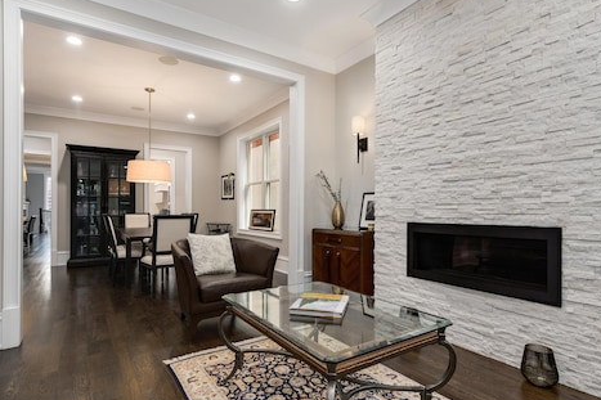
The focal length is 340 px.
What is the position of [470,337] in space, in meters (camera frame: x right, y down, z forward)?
(1.29, 1.05, 2.52)

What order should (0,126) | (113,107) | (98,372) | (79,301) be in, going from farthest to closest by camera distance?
(113,107) > (79,301) > (0,126) > (98,372)

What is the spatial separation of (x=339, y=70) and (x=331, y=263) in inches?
97.8

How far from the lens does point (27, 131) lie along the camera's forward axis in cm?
573

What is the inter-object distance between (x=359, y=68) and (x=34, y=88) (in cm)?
475

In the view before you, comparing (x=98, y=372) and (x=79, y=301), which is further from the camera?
(x=79, y=301)

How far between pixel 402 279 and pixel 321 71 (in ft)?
9.20

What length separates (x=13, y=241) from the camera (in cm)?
250

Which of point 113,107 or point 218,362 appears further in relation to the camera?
point 113,107

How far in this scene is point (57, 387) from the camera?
1.91 meters

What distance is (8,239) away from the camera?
97.4 inches

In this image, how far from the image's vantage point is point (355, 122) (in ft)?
13.1

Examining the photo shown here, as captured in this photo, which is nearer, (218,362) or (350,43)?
(218,362)

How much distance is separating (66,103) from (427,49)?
5.82m

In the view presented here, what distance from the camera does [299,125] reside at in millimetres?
4173

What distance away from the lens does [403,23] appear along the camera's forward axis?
315 cm

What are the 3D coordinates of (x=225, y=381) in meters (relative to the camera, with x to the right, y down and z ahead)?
(-0.45, 1.09, 1.96)

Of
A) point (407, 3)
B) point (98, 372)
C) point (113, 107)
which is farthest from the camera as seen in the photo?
point (113, 107)

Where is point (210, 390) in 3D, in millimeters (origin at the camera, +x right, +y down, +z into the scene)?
(-519, 1101, 1886)

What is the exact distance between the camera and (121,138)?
6.60 m

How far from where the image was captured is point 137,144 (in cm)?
674

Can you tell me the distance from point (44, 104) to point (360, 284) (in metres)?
6.07

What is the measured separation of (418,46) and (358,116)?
1.17m
